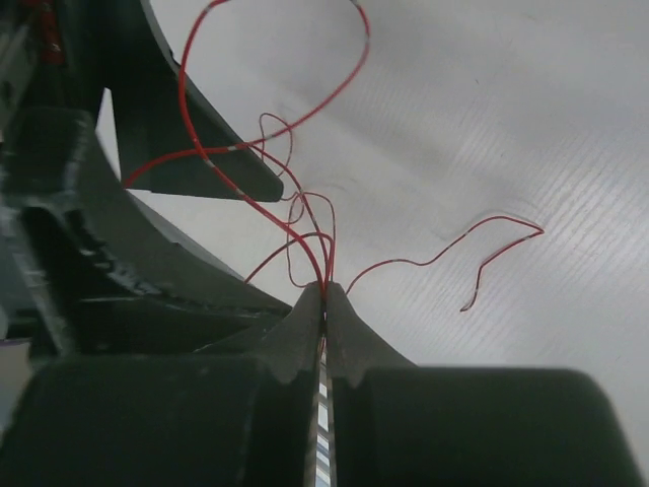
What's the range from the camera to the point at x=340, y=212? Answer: 31.0 centimetres
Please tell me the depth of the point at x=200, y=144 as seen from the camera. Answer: 18.2 centimetres
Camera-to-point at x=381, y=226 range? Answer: 29.8 centimetres
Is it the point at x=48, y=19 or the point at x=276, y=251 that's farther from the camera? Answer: The point at x=276, y=251
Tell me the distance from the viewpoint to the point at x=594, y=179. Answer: 23.5 centimetres
